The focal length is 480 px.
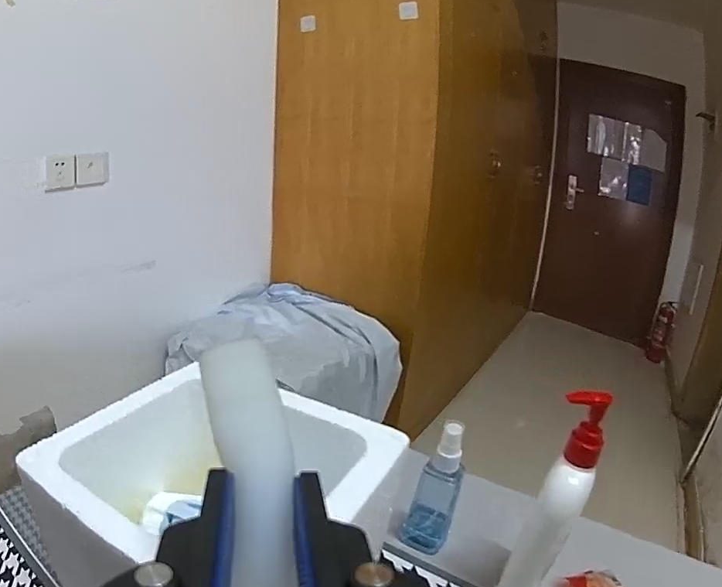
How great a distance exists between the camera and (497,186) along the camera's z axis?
2056 mm

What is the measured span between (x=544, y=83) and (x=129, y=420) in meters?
3.262

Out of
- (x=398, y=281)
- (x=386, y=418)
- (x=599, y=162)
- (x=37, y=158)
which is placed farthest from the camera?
(x=599, y=162)

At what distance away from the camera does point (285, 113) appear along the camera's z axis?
1.549 metres

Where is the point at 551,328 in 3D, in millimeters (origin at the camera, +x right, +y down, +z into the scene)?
(1452, 216, 3383)

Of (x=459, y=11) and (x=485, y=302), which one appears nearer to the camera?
(x=459, y=11)

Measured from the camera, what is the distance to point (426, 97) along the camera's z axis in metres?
1.300

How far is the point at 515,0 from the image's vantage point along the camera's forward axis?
1925 millimetres

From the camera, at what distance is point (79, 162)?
3.255 feet

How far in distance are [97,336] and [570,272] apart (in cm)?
337.3

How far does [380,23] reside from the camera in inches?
51.21

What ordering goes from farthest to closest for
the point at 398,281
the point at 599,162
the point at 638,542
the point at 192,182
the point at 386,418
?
the point at 599,162 > the point at 386,418 > the point at 398,281 > the point at 192,182 > the point at 638,542

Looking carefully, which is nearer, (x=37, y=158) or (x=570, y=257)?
(x=37, y=158)

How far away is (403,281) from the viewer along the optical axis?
4.856 feet

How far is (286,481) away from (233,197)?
1.478 metres

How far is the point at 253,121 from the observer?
1.488 m

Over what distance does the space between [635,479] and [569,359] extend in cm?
120.9

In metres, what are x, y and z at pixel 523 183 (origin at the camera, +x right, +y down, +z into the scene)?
(0.954, -0.645, 2.588)

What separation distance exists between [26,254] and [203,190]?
0.588m

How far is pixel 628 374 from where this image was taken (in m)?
2.762

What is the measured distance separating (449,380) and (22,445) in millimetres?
1682

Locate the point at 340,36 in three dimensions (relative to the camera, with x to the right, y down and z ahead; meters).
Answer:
(-0.026, -0.833, 1.378)

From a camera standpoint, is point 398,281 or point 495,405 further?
point 495,405
